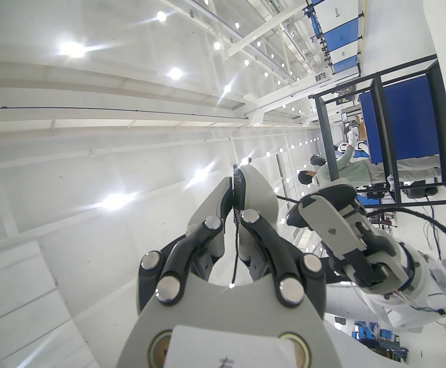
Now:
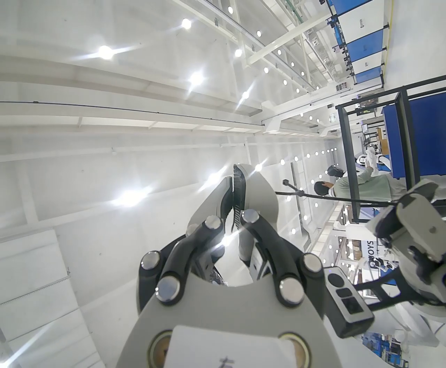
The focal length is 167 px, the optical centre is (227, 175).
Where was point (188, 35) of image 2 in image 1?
[164, 27]
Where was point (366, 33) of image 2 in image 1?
[342, 22]
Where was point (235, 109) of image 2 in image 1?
[217, 103]
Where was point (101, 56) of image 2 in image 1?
[73, 54]
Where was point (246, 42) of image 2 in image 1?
[224, 34]
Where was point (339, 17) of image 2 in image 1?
[315, 7]
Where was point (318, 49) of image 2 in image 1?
[297, 40]
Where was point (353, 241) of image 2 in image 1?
hidden
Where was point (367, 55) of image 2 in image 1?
[343, 44]
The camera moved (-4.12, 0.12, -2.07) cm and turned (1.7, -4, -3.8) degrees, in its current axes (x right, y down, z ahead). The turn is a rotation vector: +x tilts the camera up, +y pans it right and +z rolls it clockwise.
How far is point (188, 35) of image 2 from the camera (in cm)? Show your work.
Same point in image 1: (164, 27)
Lens distortion: too large to triangulate
Depth: about 353.9 cm
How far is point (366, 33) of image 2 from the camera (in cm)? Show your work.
Same point in image 1: (342, 22)
Lens distortion: too large to triangulate
Depth: about 364.1 cm
